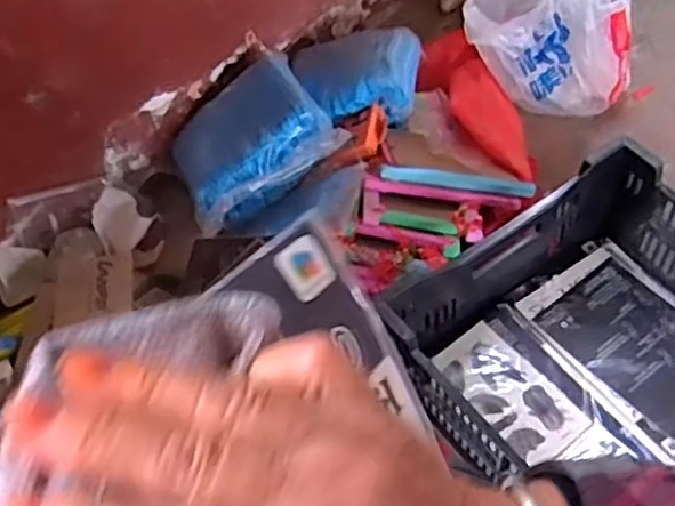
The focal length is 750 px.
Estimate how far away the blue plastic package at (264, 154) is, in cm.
103.7
